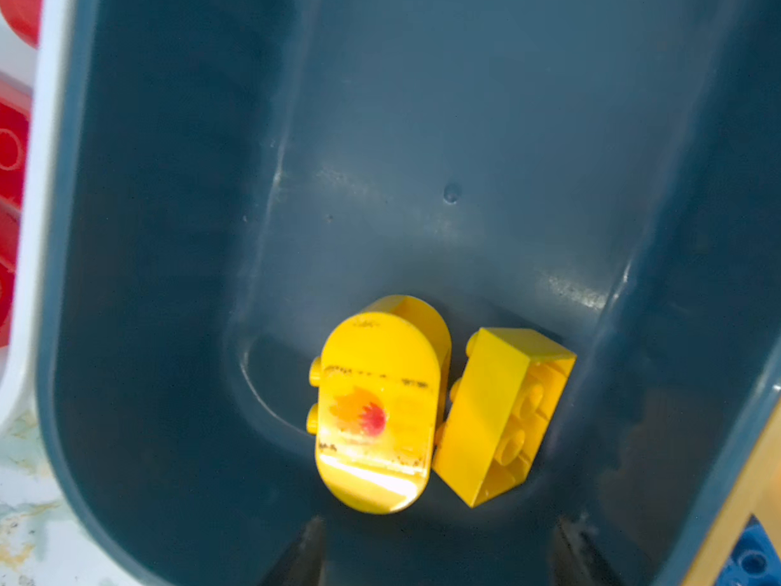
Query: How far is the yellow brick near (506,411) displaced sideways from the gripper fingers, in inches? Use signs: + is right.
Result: 0.9
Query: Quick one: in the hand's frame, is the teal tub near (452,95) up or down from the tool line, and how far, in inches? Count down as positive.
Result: -3.2
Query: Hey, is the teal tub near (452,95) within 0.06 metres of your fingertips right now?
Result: No
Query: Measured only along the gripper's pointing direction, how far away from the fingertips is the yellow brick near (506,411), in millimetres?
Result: 36
